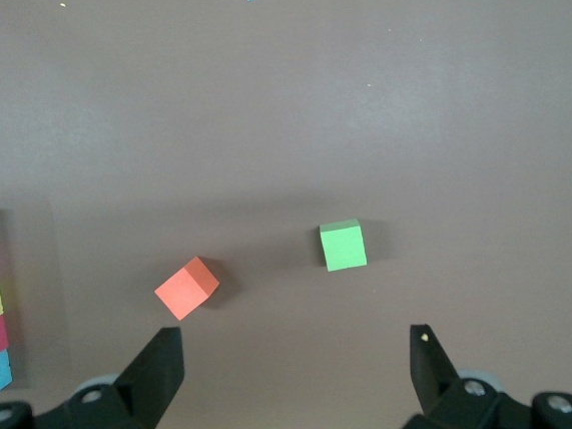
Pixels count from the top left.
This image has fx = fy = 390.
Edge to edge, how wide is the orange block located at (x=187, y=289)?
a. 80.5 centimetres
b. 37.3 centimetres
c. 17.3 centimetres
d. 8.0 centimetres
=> d
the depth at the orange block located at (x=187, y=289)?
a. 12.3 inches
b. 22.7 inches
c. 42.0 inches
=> b
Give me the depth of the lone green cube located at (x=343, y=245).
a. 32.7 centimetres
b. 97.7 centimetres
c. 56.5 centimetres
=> c
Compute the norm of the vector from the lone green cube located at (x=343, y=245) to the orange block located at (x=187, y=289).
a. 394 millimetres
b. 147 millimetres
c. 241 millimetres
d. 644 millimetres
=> c
